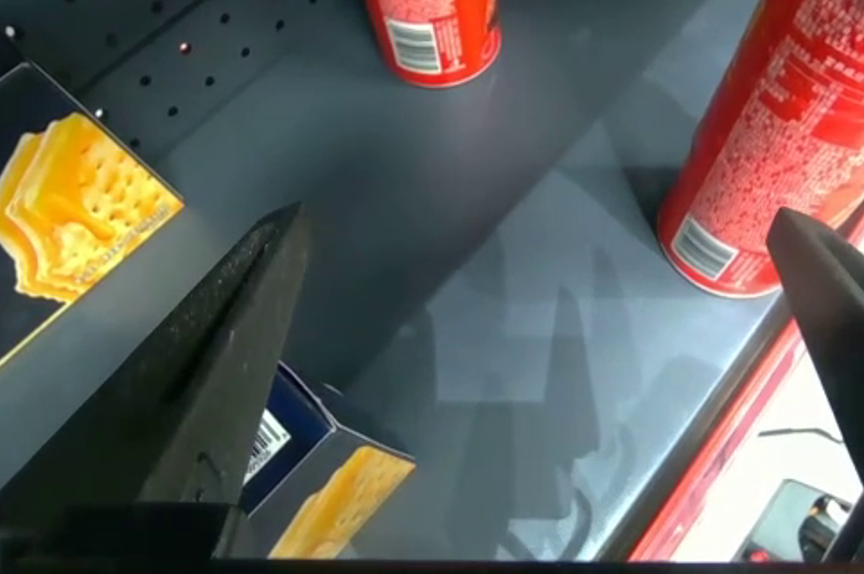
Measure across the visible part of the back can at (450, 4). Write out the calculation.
Real size ≈ 6.3 cm
Edges: (367, 10), (496, 1)
Size in pixels = sqrt((496 - 367)^2 + (10 - 1)^2) = 129 px
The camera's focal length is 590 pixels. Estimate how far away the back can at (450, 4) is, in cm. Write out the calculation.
Depth = focal length * real size / size in pixels = 590 * 6.3 / 129 = 28.8 cm
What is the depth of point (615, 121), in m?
0.304
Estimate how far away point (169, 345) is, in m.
0.083
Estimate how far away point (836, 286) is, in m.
0.099
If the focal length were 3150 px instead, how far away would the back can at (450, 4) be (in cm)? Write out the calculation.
Depth = focal length * real size / size in pixels = 3150 * 6.3 / 129 = 153.8 cm
